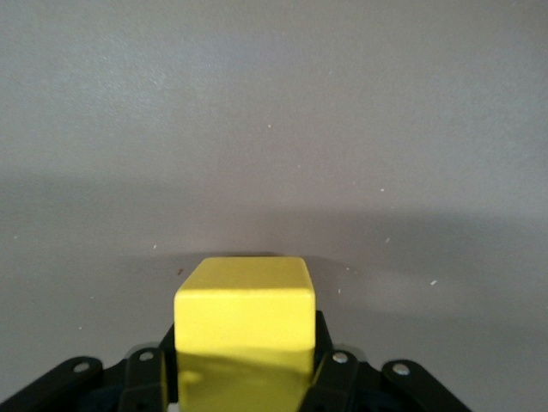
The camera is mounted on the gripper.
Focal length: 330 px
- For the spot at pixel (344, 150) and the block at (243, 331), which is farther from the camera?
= spot at pixel (344, 150)
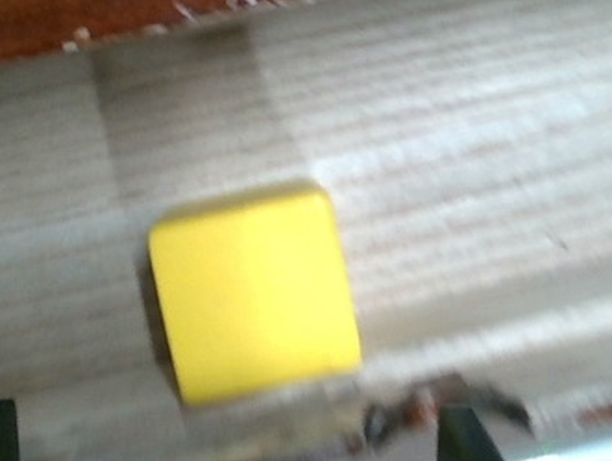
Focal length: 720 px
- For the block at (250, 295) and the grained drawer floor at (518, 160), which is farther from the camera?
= grained drawer floor
